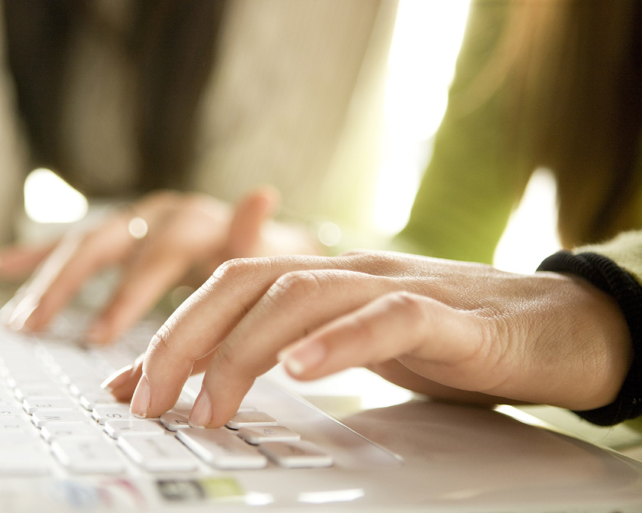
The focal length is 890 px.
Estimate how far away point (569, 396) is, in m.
0.247
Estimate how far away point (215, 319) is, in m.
0.235
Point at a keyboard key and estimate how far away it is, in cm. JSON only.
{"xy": [221, 448], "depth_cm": 20.4}
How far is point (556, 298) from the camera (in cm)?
25.5
